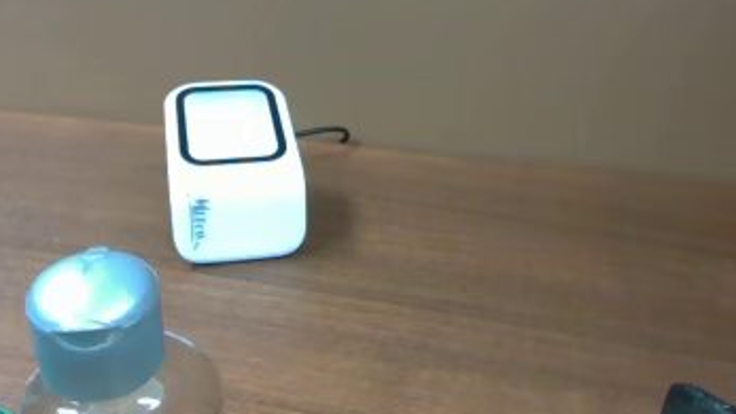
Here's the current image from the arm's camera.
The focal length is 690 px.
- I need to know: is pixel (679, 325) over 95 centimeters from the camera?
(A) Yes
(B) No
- B
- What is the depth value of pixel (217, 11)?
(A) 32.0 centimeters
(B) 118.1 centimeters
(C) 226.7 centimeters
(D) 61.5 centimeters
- D
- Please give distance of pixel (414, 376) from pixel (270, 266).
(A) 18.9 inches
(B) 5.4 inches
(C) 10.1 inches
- B
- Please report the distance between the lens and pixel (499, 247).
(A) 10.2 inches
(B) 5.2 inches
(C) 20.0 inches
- C
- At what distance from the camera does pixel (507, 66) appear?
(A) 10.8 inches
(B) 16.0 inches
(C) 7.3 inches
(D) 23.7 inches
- D
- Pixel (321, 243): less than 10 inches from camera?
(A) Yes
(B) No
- B
